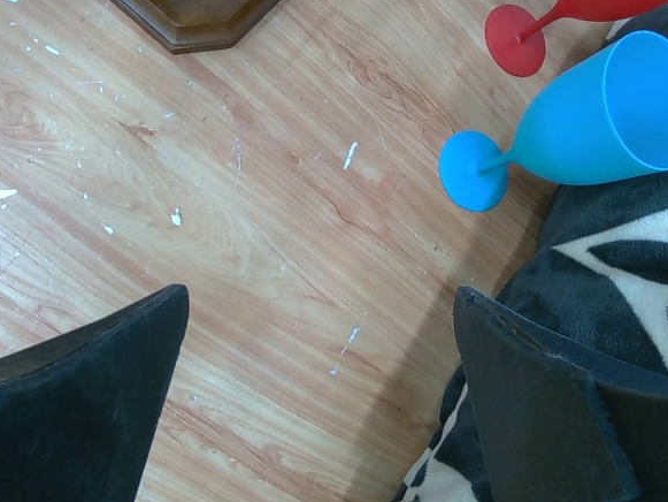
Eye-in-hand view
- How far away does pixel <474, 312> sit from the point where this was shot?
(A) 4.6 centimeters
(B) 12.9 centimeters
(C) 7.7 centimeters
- (B) 12.9 centimeters
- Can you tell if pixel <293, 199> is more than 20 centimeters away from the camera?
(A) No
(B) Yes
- (B) Yes
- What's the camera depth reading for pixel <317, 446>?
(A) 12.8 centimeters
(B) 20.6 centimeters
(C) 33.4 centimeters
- (C) 33.4 centimeters
